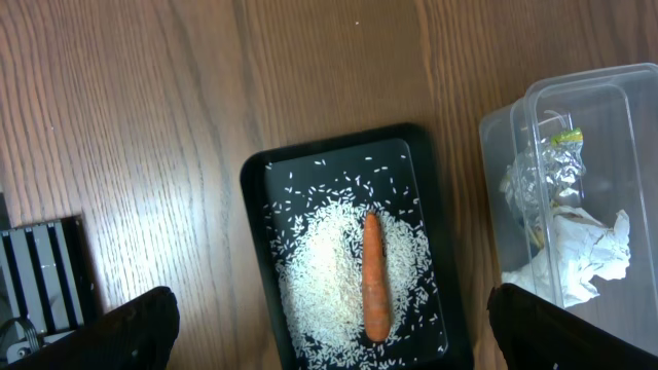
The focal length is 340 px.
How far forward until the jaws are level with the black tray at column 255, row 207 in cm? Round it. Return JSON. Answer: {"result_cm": 23}
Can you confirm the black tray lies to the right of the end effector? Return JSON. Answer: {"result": false}
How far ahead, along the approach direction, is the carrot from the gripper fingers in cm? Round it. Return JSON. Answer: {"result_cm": 20}
